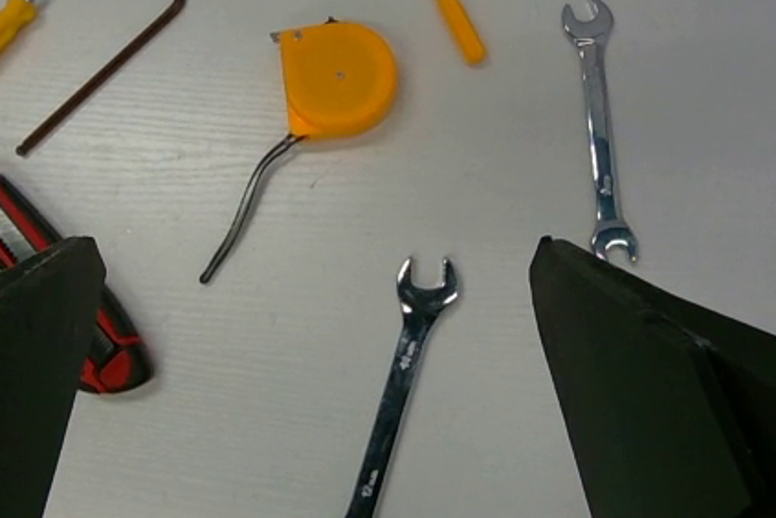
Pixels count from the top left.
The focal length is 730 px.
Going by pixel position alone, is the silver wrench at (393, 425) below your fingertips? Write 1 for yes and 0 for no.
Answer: 1
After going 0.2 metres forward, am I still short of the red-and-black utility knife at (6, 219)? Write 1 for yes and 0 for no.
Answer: 0
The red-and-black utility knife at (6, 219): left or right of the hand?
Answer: left
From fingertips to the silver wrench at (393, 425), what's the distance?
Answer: around 20.4 centimetres
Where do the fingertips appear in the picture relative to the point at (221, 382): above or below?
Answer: above
